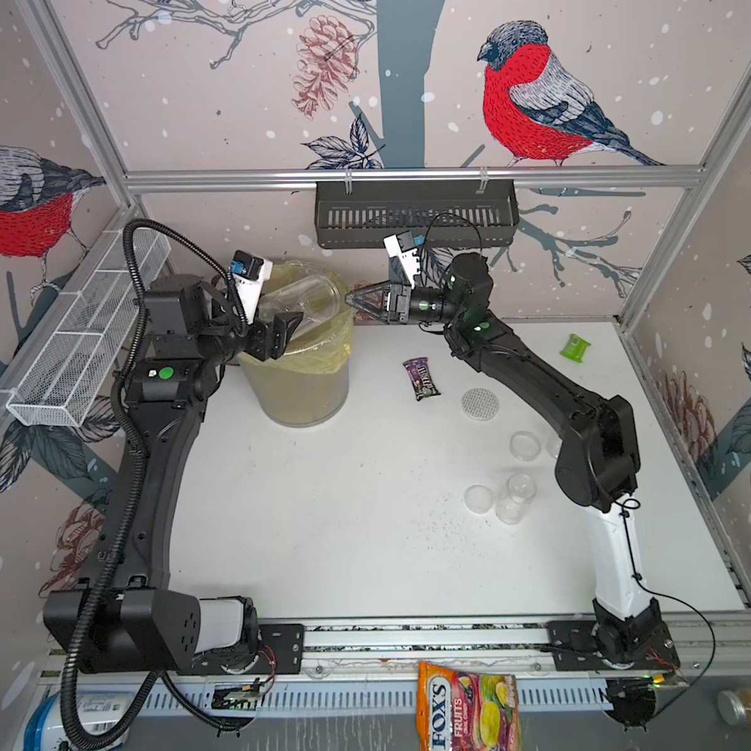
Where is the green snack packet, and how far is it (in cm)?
(574, 348), 115.8 cm
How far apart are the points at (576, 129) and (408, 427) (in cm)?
70.3
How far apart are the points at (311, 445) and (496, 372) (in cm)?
49.6
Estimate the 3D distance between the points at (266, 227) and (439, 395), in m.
0.567
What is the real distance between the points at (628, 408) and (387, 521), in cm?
50.7
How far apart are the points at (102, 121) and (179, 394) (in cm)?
68.7
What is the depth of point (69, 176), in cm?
82.3
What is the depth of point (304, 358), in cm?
81.0
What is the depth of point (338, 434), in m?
1.045
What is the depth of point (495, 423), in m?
1.041
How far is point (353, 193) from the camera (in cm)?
95.2
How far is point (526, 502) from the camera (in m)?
0.811
